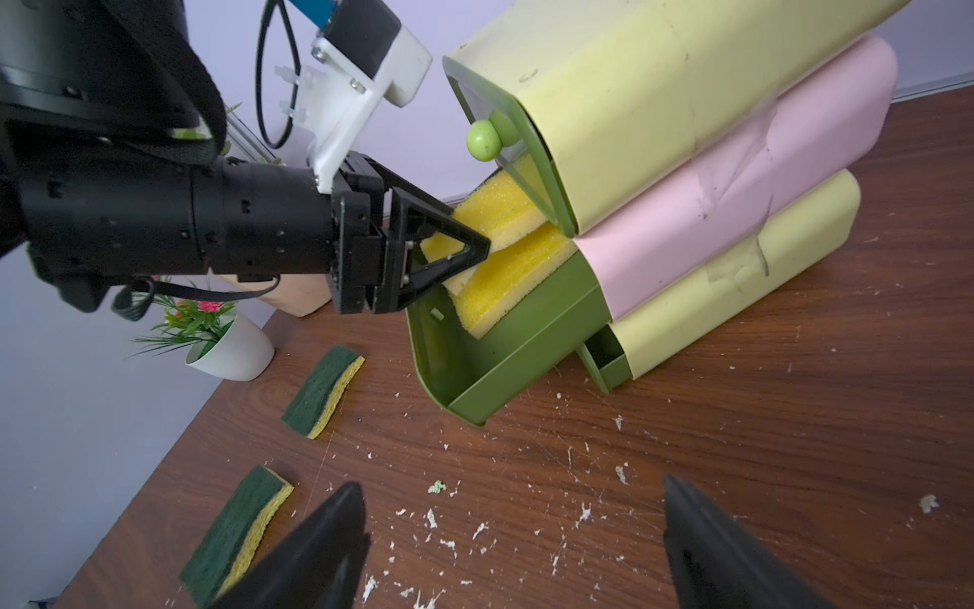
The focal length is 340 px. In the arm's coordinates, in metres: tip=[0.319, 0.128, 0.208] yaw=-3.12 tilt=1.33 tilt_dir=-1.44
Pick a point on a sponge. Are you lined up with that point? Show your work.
Sponge: at (506, 264)
Where the gripper would land, going straight down: below the image
Gap right in the image: about -0.020 m
Gap up in the image: about 0.196 m
Image right, in the arm's axes = (cos(yaw), sin(yaw)) = (cos(-3.12), sin(-3.12)) = (-1.000, -0.022)
Image up, in the arm's axes = (-sin(yaw), cos(yaw)) = (0.022, -1.000)
Move = gap right * image right + gap up * image up = -0.020 * (-1.000, -0.022) + 0.196 * (0.022, -1.000) = (0.024, -0.196) m
New position = tip + move = (0.319, 0.128) + (0.024, -0.196) = (0.343, -0.068) m
Length of the move = sqrt(0.024^2 + (-0.196)^2) = 0.197 m
Lined up (within 0.02 m)? 0.197 >= 0.02, so no
